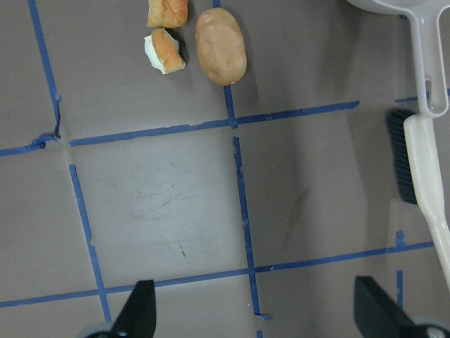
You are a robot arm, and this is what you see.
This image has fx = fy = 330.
Relative to the end effector, the potato at [221, 47] falls on the left.
The hand-frame displacement from the fingertips to the brush handle at [418, 126] is 23.2 centimeters to the right, 8.4 centimeters up and 27.4 centimeters forward.
Viewed through the wrist-mounted camera, the potato at [221, 47] is displaced vertically from the gripper's boresight by 17.6 centimeters up.
